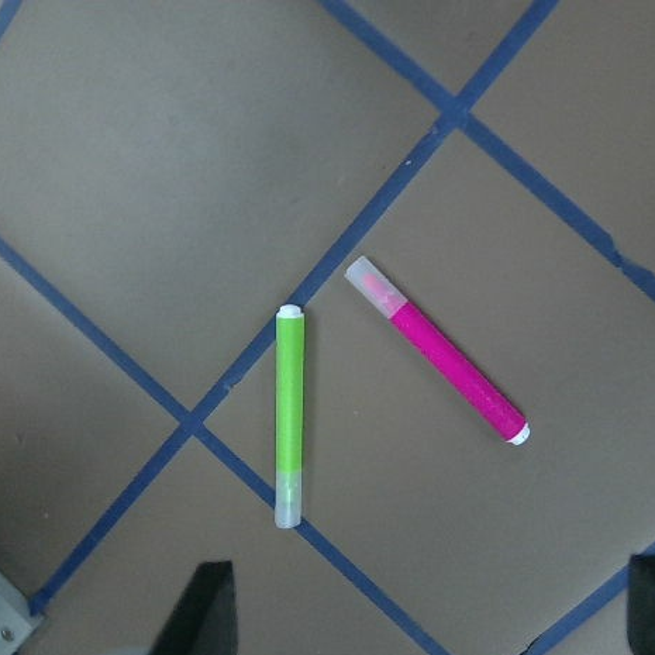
whats the distance gripper tips -> the pink pen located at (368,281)
Report lengths in m. Answer in JSON.

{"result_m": 0.216}

